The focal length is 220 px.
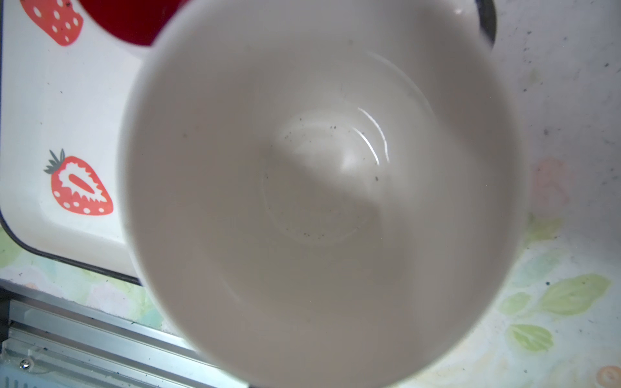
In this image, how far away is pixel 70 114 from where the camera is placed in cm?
18.4

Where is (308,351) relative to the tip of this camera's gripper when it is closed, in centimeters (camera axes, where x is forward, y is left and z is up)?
(-2.3, -0.3, 0.5)

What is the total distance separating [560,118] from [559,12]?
0.221ft

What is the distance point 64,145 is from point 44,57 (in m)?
0.066

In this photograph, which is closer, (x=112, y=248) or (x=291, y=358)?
(x=291, y=358)

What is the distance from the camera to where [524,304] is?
0.595 ft

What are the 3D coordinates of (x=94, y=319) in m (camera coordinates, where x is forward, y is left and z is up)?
(0.218, 0.212, -0.107)

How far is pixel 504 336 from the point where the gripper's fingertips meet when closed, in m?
0.204

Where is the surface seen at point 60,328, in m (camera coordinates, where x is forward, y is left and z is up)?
(0.223, 0.251, -0.118)

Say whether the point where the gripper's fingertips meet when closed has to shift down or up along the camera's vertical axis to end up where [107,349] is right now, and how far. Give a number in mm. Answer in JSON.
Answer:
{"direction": "down", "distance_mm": 87}

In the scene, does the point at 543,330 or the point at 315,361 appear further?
the point at 543,330

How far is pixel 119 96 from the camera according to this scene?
0.590 feet

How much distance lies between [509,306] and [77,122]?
39.4cm

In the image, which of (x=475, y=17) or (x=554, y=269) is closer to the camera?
(x=475, y=17)

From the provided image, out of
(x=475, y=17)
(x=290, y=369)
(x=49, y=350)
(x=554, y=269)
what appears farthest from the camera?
(x=49, y=350)

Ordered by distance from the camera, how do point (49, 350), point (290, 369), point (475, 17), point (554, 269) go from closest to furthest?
point (290, 369) < point (475, 17) < point (554, 269) < point (49, 350)

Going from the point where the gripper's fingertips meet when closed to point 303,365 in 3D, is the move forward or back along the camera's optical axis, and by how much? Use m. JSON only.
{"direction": "back", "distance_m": 0.022}

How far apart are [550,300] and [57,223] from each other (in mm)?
434

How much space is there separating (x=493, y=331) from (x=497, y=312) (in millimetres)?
17

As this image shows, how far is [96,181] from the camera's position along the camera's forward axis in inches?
7.52

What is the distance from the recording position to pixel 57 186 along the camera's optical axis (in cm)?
19.4

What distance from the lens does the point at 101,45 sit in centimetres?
17.5

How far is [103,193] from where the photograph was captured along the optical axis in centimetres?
19.2

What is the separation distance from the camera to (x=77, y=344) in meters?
0.224

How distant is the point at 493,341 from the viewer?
18.8 cm

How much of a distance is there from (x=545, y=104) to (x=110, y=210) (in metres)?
0.359

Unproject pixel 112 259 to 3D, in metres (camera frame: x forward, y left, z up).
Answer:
(0.200, 0.176, -0.046)
